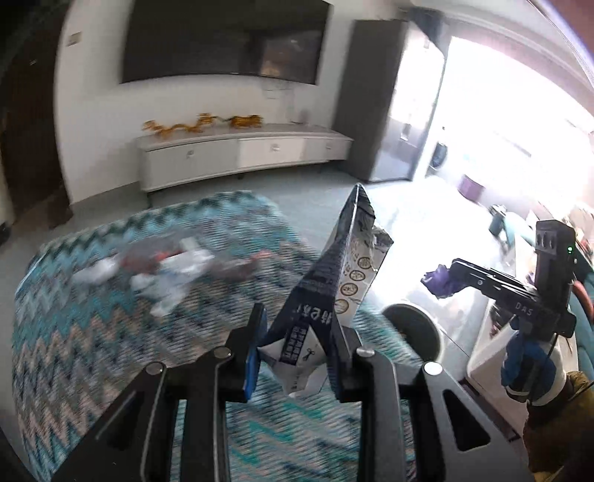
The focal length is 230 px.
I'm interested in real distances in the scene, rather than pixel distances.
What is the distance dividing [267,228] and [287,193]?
4.015 ft

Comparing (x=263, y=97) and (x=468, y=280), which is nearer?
(x=468, y=280)

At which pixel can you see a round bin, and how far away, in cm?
[412, 334], 62.9 cm

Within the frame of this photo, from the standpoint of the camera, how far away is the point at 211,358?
72 millimetres

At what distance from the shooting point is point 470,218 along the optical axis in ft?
7.06

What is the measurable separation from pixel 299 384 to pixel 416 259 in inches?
55.49

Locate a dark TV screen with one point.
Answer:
[223, 37]

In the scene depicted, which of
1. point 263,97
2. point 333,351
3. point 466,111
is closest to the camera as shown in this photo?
point 333,351

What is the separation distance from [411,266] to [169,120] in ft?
5.94

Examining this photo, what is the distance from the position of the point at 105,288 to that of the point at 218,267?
0.20 meters

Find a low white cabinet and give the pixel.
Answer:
[241, 152]

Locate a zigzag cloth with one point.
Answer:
(93, 334)

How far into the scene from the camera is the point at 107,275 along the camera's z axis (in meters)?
0.26

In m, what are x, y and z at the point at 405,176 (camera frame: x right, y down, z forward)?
(1.380, -0.909, 2.478)

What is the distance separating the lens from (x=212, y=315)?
0.28 m

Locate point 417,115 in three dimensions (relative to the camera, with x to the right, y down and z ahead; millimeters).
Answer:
(1320, -1436, 1862)

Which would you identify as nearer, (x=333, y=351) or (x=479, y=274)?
(x=333, y=351)

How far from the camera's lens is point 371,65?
1501 millimetres

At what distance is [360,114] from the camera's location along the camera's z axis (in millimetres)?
1832

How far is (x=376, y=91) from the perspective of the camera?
1600mm

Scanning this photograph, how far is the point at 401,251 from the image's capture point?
1.32 meters
